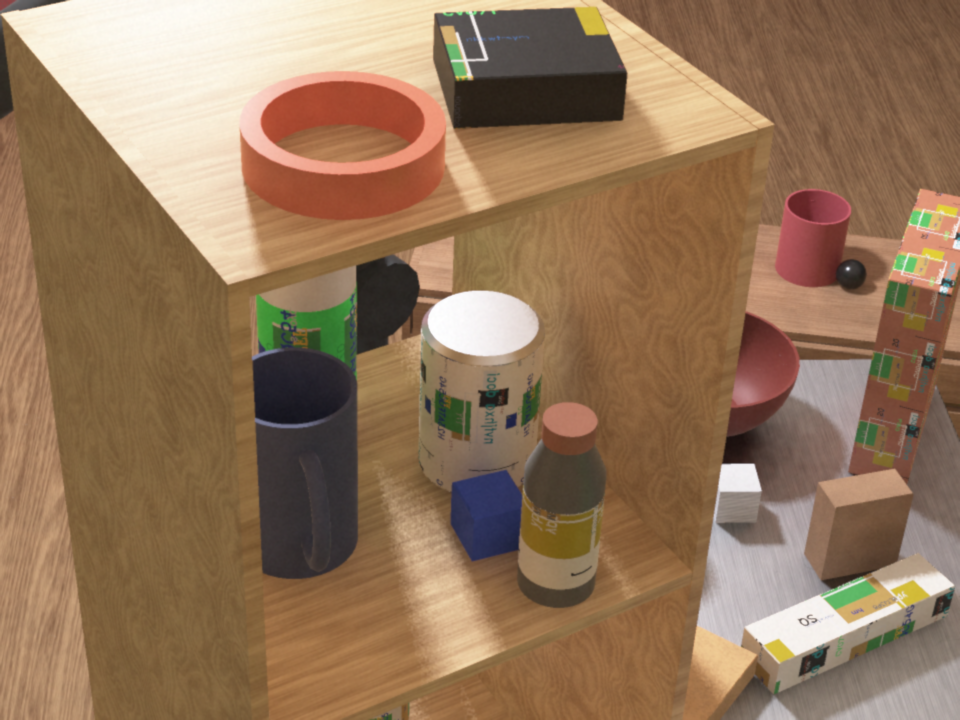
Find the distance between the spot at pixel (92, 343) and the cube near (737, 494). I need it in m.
0.72 m.
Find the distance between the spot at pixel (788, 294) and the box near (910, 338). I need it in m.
1.01 m.
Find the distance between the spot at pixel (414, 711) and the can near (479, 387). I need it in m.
0.40 m.
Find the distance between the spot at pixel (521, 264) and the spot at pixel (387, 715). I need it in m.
0.33 m.
